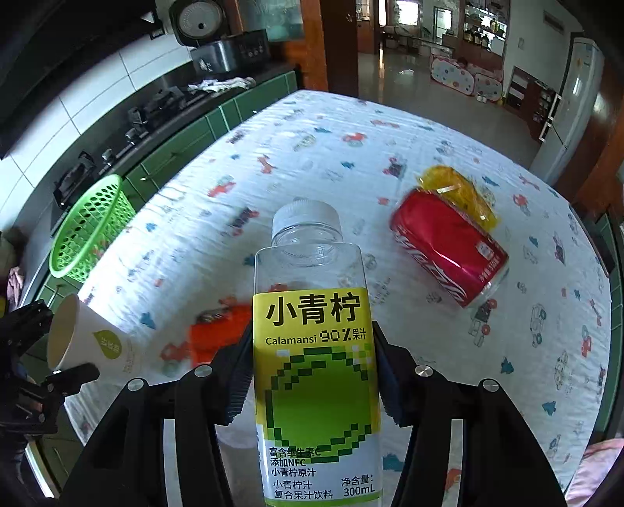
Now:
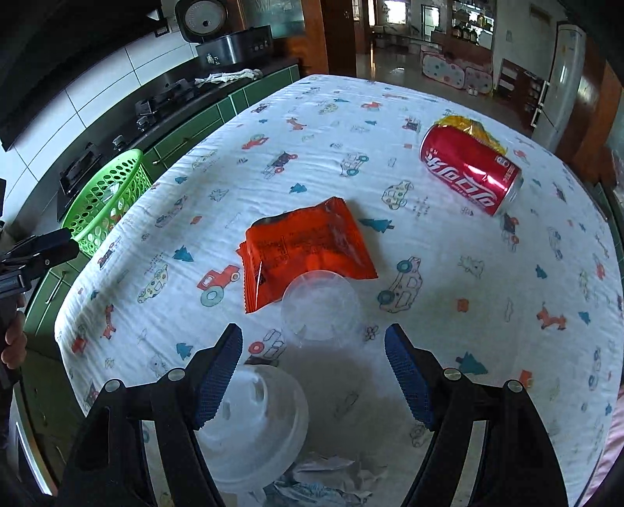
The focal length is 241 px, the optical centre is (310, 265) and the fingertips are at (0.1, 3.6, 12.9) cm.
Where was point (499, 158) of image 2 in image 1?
[481, 246]
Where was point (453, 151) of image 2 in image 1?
[427, 230]
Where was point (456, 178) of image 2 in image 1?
[426, 262]
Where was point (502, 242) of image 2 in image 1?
[468, 335]
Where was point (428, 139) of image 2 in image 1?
[402, 208]
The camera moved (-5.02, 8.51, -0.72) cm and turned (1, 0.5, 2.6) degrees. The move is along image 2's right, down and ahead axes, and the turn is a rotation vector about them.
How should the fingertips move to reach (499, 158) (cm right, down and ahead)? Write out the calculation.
In image 1: (481, 246)
Lens distortion: too large to triangulate
Depth ≈ 16.2 cm
Right of the camera ≈ 18.2 cm
Down from the camera ≈ -10.4 cm
Offset = (right, down, depth) - fingertips = (18.2, -10.4, 16.2) - (0.1, 3.6, 12.9) = (18.1, -14.0, 3.3) cm
Would the fingertips close on that exact spot? no
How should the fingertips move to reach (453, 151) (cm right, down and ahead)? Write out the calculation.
In image 1: (427, 230)
Lens distortion: too large to triangulate
Depth ≈ 18.7 cm
Right of the camera ≈ 14.1 cm
Down from the camera ≈ -11.3 cm
Offset = (right, down, depth) - fingertips = (14.1, -11.3, 18.7) - (0.1, 3.6, 12.9) = (14.0, -14.9, 5.8) cm
Would the fingertips close on that exact spot? no
